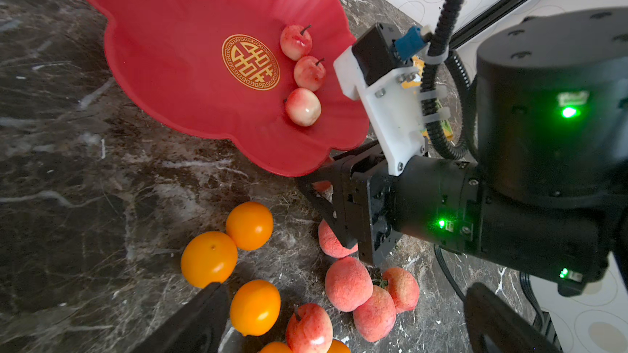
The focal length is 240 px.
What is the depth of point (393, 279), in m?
0.25
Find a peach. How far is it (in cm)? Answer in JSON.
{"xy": [331, 246], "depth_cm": 21.5}
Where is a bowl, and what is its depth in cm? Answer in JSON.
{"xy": [170, 35], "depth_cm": 20.0}
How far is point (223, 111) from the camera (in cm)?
21.4
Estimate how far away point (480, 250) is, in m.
0.14
